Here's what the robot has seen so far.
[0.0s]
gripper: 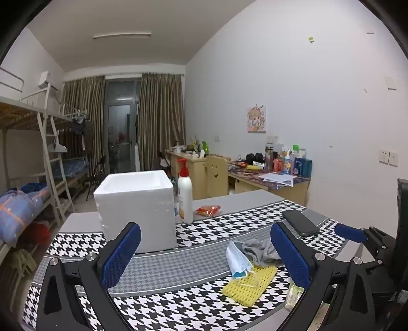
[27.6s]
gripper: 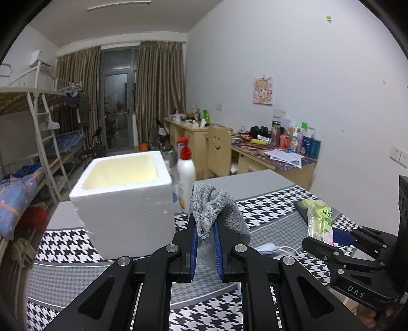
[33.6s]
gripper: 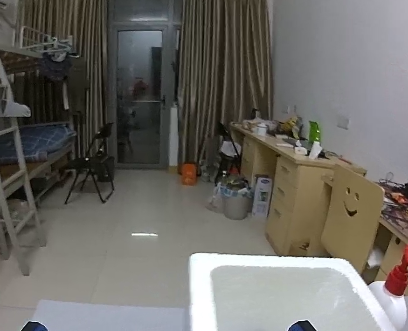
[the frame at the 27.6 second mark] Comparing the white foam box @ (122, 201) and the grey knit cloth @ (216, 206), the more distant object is the white foam box.
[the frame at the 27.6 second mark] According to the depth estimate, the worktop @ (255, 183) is 58.7 centimetres from the camera.
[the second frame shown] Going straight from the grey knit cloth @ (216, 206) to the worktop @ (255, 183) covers 50.9 centimetres.
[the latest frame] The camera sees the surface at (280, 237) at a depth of 193.8 centimetres.
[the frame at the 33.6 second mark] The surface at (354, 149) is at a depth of 196.3 centimetres.
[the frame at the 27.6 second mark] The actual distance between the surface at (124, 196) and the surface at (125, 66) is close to 401.9 centimetres.
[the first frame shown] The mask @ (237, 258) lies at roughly 27.9 centimetres from the camera.
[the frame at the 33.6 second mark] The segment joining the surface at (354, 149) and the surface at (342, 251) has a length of 109.5 centimetres.
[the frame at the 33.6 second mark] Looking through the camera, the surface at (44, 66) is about 229.5 centimetres away.
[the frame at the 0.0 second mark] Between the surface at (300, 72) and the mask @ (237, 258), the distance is 154.5 centimetres.
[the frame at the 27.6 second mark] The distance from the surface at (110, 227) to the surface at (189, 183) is 20.4 centimetres.
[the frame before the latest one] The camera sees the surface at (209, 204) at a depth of 11.3 centimetres.
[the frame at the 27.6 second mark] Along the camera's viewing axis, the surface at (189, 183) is 36.9 centimetres out.
